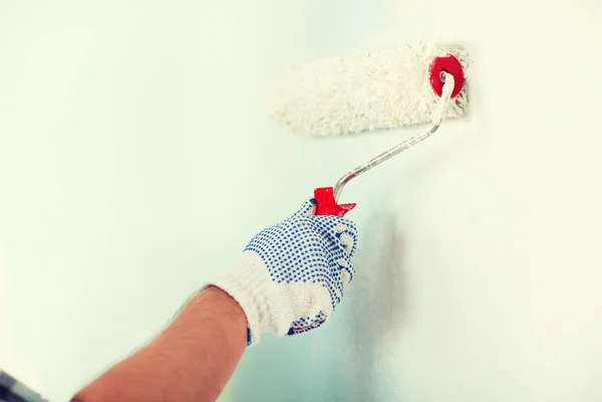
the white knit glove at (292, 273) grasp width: 11 cm
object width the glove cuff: 9 cm
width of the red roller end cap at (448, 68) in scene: 4 cm
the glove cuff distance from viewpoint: 79 cm
